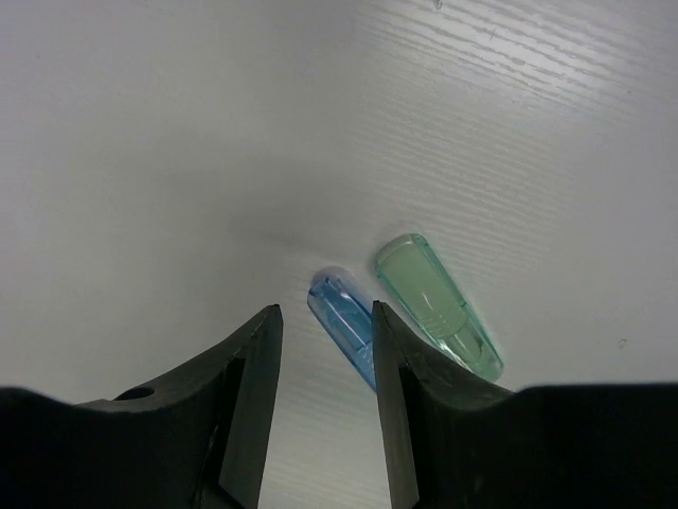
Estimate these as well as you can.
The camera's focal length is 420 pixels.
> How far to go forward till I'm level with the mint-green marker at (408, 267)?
3.4 cm
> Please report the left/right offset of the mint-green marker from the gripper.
3.5 cm right
